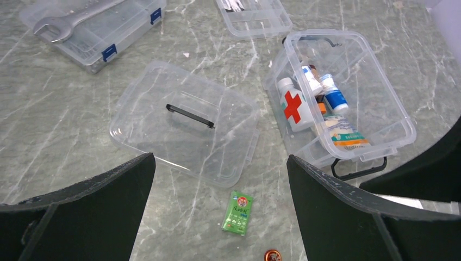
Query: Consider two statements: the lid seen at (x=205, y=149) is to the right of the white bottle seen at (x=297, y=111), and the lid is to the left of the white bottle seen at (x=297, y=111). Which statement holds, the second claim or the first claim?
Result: the second claim
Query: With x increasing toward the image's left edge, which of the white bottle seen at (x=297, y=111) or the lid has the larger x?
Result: the lid
